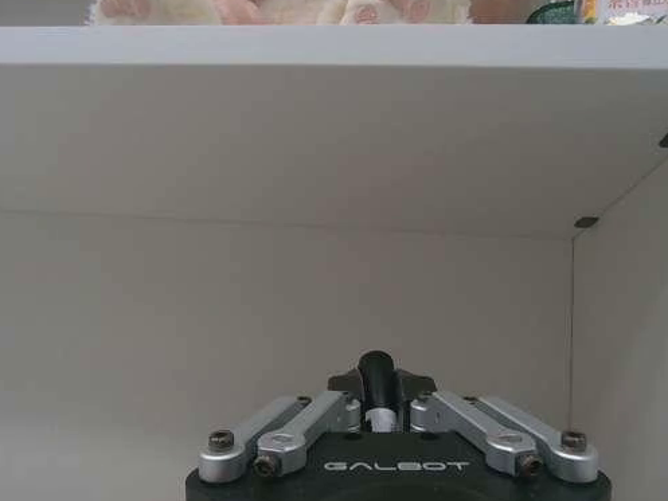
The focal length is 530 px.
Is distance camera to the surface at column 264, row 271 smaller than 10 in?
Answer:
No
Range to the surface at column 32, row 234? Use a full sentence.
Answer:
The distance from the camera to the surface at column 32, row 234 is 18.9 in.
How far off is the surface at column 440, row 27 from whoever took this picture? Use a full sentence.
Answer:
In camera coordinates, the surface at column 440, row 27 has a depth of 7.7 in.
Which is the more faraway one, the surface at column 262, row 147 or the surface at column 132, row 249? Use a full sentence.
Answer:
Between the surface at column 132, row 249 and the surface at column 262, row 147, the one that lies farther from the camera is the surface at column 132, row 249.
